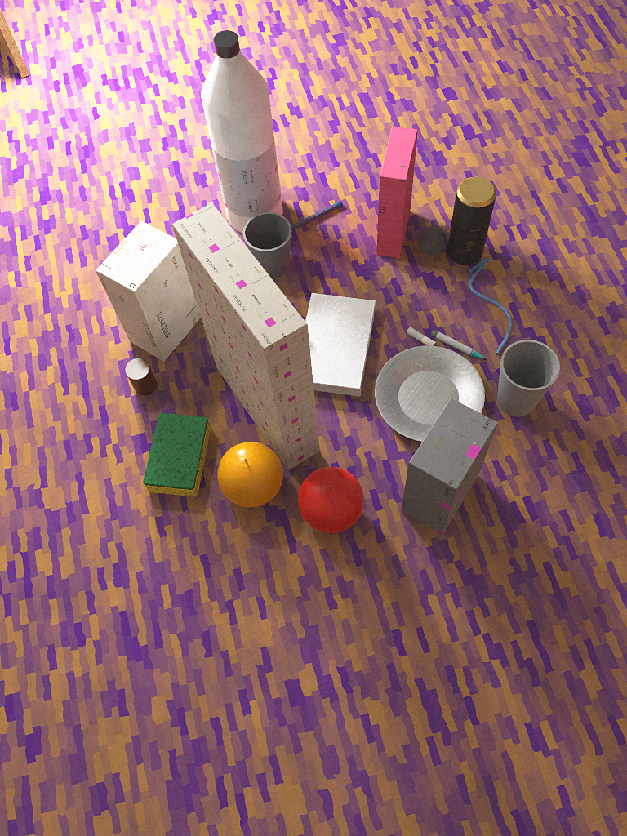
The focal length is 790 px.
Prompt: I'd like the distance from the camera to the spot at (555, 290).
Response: about 45.0 in

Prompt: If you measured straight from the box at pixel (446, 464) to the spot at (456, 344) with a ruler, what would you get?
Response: about 11.4 in

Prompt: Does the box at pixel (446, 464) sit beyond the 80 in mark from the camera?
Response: no

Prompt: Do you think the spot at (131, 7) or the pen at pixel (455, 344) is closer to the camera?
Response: the pen at pixel (455, 344)

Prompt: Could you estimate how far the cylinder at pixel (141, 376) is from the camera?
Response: about 41.6 in

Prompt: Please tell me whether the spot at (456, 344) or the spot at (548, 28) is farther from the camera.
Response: the spot at (548, 28)

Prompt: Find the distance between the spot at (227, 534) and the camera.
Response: about 39.5 in

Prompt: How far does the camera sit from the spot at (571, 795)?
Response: about 33.7 in

